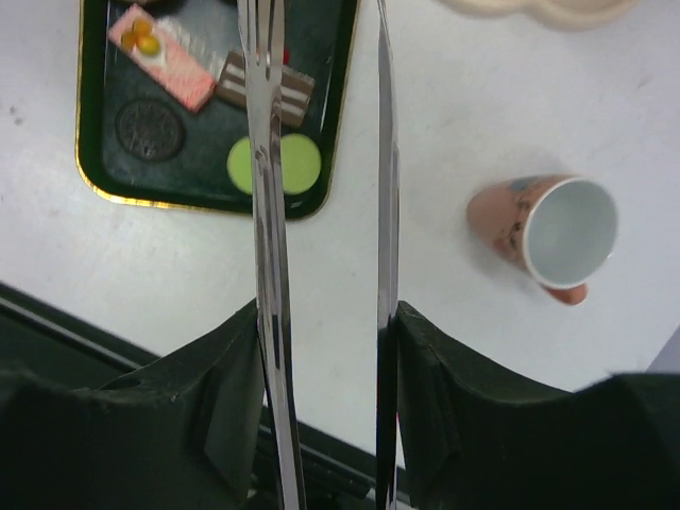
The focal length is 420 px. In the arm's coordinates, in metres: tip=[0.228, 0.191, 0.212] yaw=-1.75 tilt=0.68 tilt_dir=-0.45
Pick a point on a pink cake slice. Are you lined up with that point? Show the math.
Pink cake slice: pixel (168, 64)
Going straight down, the gripper lands at: (279, 221)
Error right in the image: about -0.074 m
Error up in the image: about 0.112 m
Image right, in the arm's axes = (cos(yaw), sin(yaw)) = (cos(-1.75), sin(-1.75)) = (-0.178, -0.984)
Image up, in the arm's axes = (-sin(yaw), cos(yaw)) = (0.984, -0.178)
Move = error right * image right + error up * image up = -0.074 * (-0.178, -0.984) + 0.112 * (0.984, -0.178) = (0.123, 0.053) m
Goal = tip + move = (0.228, 0.191) + (0.123, 0.053) = (0.351, 0.244) m
Length of the move = sqrt(0.123^2 + 0.053^2) = 0.134 m
Lined up (within 0.02 m)? 0.134 >= 0.02, so no
